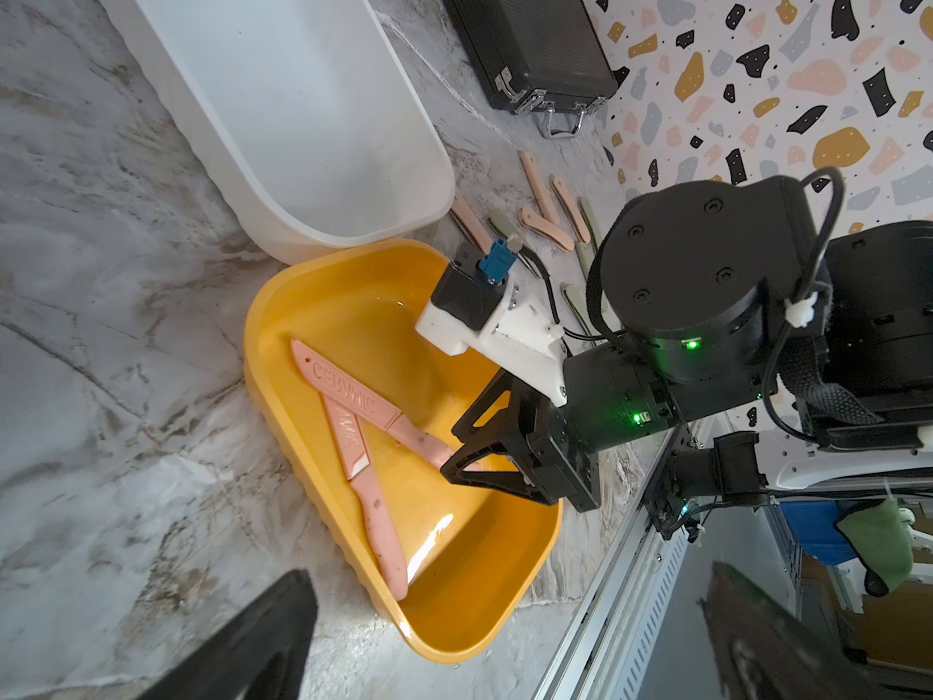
> When the white tub at (x=281, y=83) is moved to the yellow tray at (x=347, y=302), is the motion up or down in the image?
A. down
B. up
A
> Which way must the white tub at (x=281, y=83) move to be centred horizontally in the photo, right or left?
A. right
B. left
A
> For the gripper to distance itself from the yellow tray at (x=347, y=302), does it need to move left or right?
A. right
B. left
A
> Quick check: if the gripper pushes 0.4 metres straight ahead, do the fingertips go beyond the yellow tray at (x=347, y=302)?
A. No
B. Yes
B
